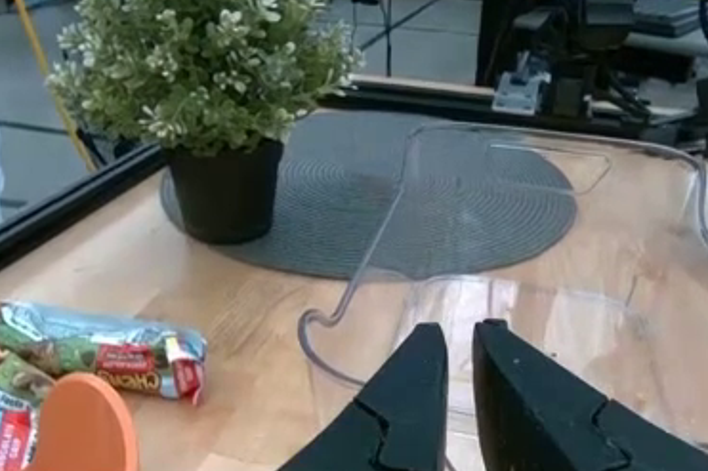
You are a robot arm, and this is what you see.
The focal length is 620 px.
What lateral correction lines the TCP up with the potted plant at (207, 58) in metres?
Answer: left by 0.123
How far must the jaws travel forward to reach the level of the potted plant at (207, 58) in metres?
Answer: 0.280
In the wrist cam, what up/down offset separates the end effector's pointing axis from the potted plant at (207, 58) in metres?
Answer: up by 0.029
